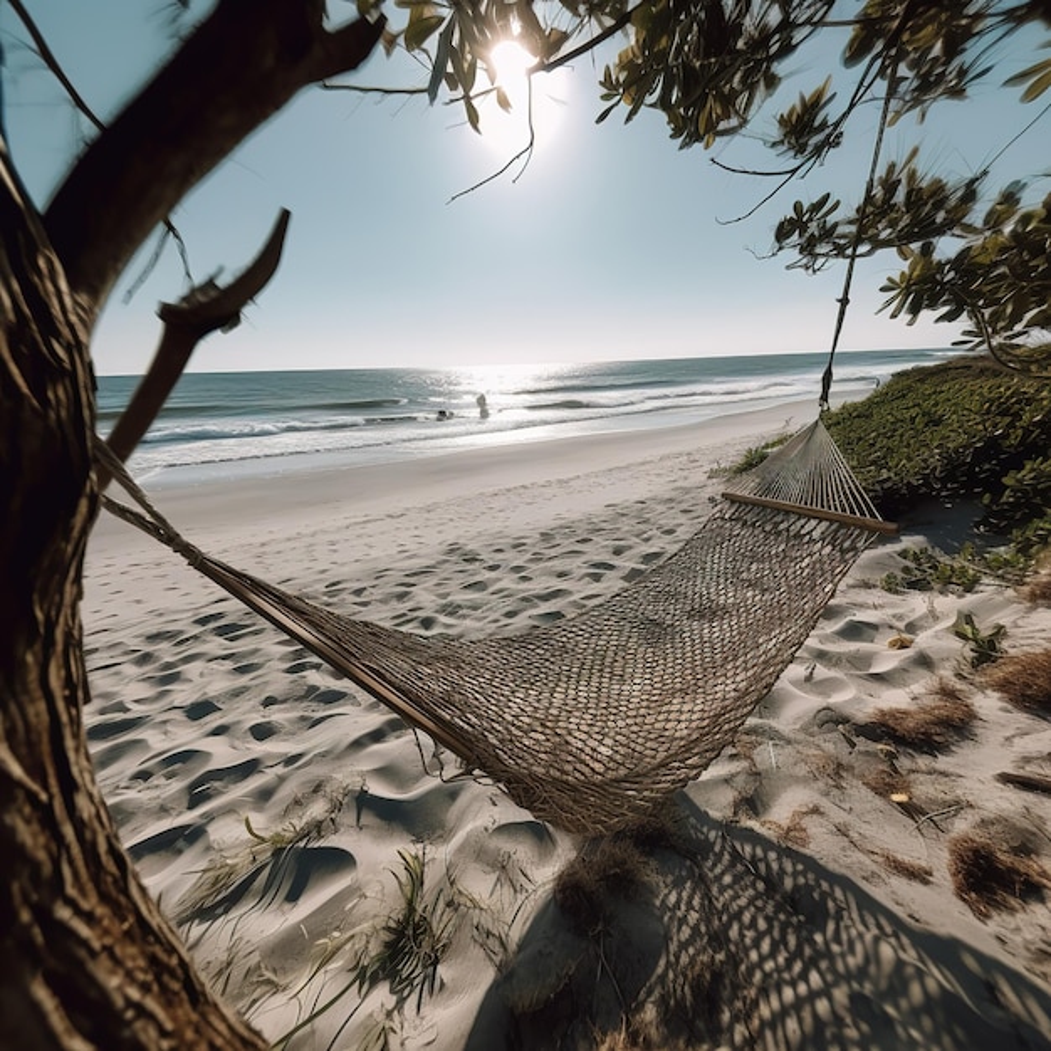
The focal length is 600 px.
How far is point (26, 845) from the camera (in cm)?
70.4
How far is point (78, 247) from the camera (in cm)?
74.9
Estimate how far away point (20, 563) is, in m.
0.72
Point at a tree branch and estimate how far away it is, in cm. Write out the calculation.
Pixel: (187, 336)
Opposite edges: (96, 470), (287, 212)
Size in pixels = √((287 - 96)² + (470 - 212)²) = 321 px
Real size ≈ 45.0 cm
Depth = focal length × real size / size in pixels = 600 × 45.0 / 321 = 84.1 cm
